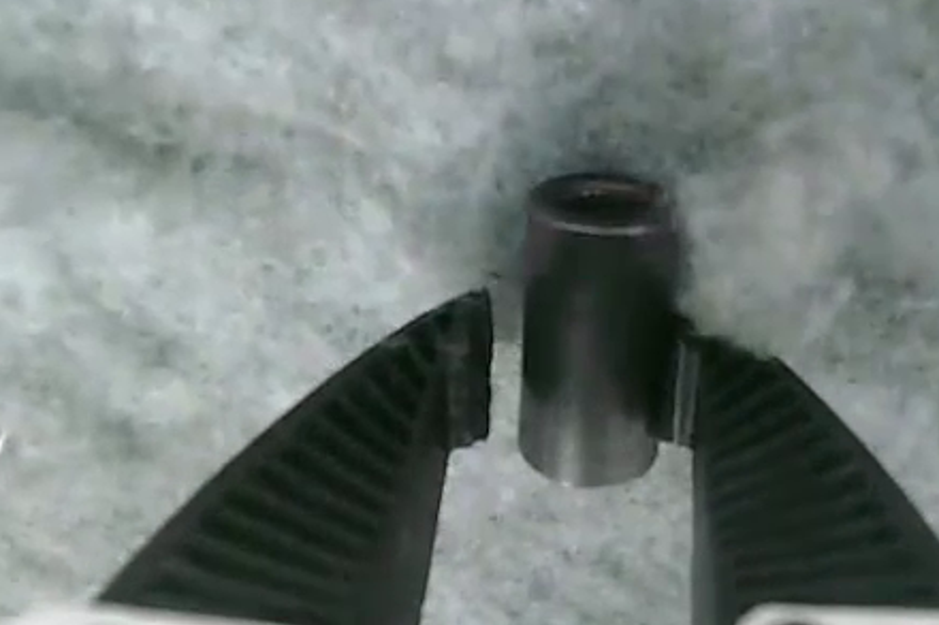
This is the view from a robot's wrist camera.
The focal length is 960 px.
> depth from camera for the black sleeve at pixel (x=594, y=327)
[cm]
Roughly 11.2 cm from the viewpoint.
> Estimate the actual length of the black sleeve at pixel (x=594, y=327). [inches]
1.5 in end to end.
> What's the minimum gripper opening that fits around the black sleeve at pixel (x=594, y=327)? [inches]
Maybe 0.9 in.
